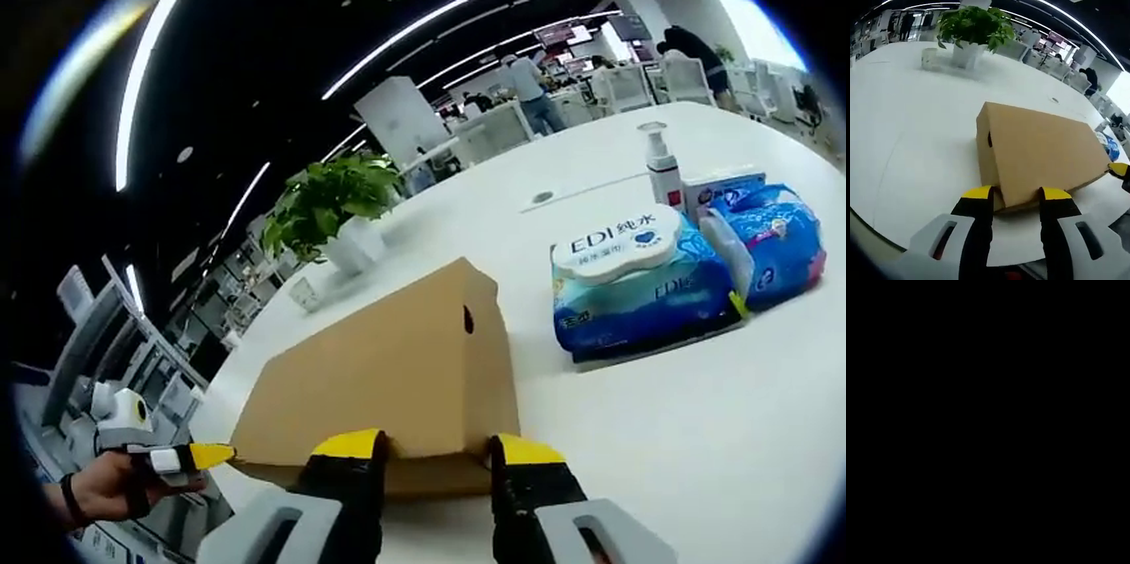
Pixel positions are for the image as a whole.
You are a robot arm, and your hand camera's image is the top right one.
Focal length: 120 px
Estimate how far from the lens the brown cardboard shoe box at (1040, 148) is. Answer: 14.9 centimetres
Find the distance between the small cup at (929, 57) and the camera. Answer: 37.0 centimetres
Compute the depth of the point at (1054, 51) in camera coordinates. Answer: 250.1 centimetres
